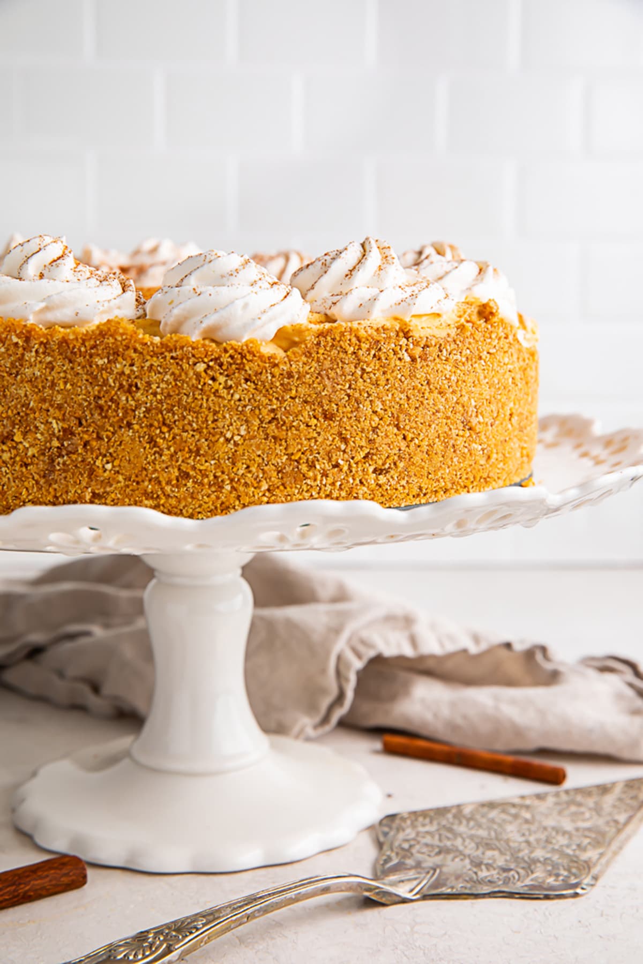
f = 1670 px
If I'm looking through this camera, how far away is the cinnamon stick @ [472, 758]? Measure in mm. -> 627 mm.
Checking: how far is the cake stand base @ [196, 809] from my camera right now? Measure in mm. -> 573 mm.
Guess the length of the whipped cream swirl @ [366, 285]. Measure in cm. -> 5.1 cm.
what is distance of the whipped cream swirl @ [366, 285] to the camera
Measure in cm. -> 53.6 cm.
